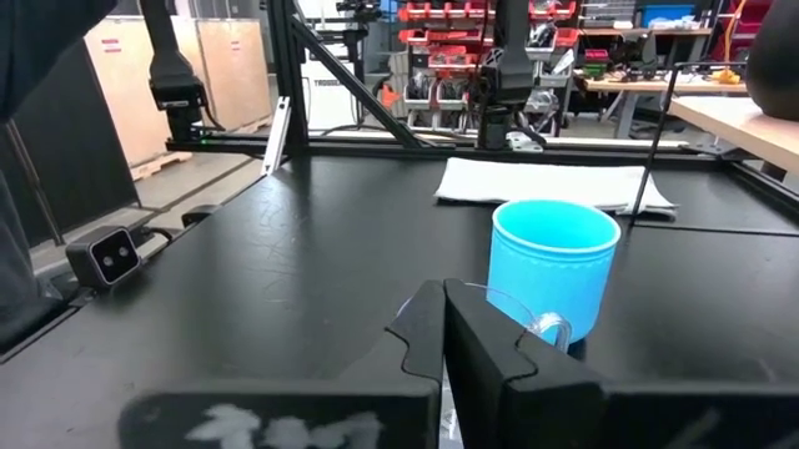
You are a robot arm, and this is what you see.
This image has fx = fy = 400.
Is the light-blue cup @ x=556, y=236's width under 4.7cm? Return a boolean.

false

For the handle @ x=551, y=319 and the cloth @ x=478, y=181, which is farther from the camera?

the cloth

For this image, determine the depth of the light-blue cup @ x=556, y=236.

roughly 32.6cm

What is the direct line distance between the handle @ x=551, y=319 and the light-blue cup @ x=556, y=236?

roughly 12.3cm

